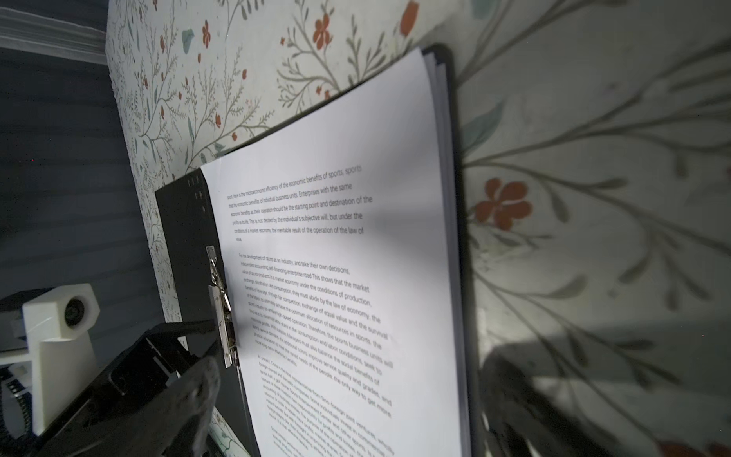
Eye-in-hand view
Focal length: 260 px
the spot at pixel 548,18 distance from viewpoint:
2.7 inches
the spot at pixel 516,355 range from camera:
3.5 inches
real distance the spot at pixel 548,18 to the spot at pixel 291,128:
4.5 inches
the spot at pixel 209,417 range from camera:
3.4 inches
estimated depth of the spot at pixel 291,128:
5.6 inches
